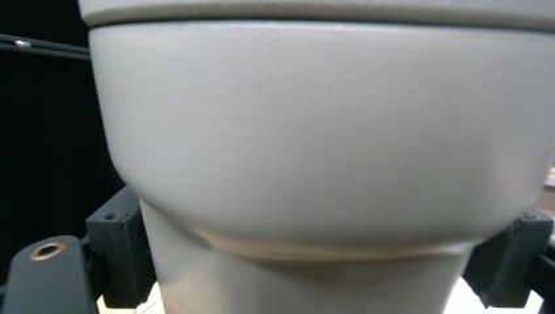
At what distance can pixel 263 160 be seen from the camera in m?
0.042

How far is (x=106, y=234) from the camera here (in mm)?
69

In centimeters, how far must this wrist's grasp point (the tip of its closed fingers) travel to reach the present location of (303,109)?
7.4

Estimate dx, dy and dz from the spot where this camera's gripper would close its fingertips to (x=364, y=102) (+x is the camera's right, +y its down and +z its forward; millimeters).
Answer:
(3, -14, -73)

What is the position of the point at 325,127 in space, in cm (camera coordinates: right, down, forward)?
(0.7, -0.4, 4.0)

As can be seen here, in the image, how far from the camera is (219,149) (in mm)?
43

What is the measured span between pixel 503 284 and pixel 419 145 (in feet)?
0.190

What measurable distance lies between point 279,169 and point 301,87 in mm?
12

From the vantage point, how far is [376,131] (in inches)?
1.58

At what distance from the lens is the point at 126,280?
7.2 centimetres

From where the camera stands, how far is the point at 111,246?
70 millimetres

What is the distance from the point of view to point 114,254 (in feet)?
0.231

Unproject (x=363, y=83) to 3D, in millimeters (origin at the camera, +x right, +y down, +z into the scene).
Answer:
(12, -10, 38)

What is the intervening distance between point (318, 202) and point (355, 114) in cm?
1.4

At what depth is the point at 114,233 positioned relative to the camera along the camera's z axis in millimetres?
69

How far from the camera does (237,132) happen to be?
4.1cm

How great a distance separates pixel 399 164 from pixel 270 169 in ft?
0.063

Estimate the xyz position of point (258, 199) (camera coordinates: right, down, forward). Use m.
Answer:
(-0.003, 0.007, 0.044)
